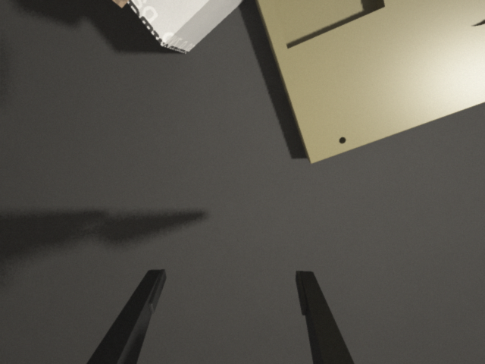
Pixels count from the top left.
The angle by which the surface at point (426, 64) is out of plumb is 90°.
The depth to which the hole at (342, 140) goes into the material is 0.5 cm.
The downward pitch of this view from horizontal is 69°.
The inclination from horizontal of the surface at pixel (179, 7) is 0°.
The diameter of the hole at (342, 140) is 0.4 cm.
